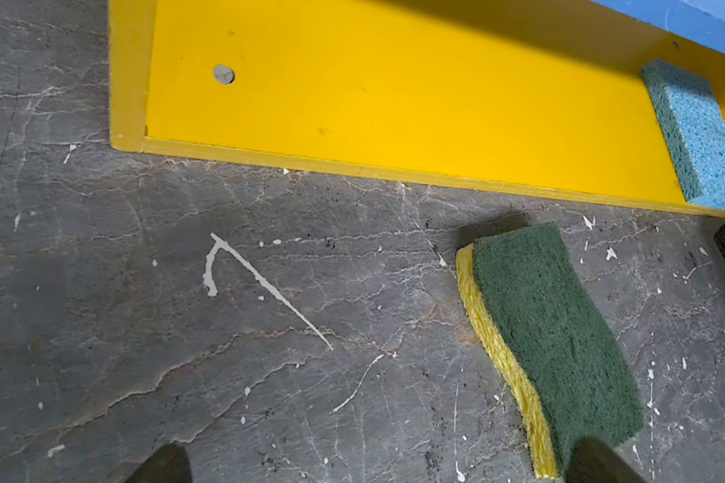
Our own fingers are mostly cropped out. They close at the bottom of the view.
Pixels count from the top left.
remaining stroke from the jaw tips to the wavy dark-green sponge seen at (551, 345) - 4.8 inches
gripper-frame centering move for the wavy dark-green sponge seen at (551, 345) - right 3.3 inches and down 3.1 inches
